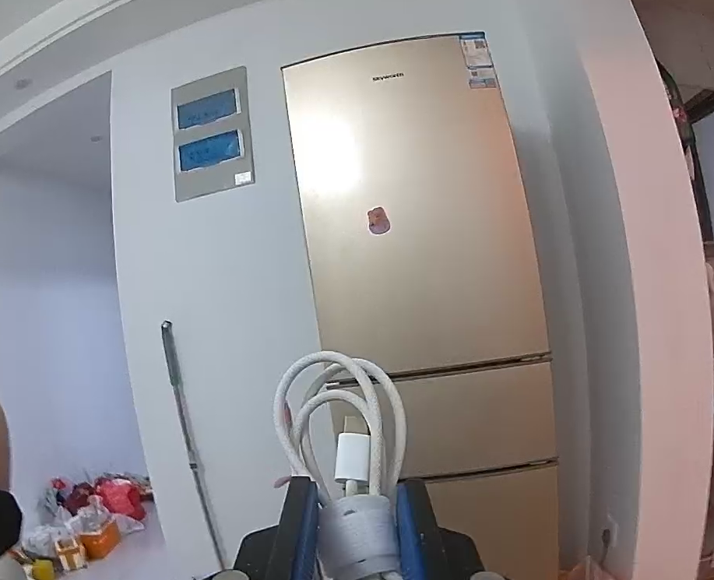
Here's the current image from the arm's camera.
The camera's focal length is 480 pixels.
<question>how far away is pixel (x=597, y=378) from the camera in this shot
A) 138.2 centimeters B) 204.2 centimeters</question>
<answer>A</answer>
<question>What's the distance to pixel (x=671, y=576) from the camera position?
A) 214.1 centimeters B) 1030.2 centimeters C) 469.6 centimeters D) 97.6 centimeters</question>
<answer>D</answer>
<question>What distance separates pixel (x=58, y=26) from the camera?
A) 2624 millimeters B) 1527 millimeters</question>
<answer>B</answer>
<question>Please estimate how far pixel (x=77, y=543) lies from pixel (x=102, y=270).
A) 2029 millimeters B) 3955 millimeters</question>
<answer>A</answer>
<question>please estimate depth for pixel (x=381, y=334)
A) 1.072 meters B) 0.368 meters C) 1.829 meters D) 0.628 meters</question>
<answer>A</answer>
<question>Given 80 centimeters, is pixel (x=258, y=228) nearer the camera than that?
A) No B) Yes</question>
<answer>A</answer>
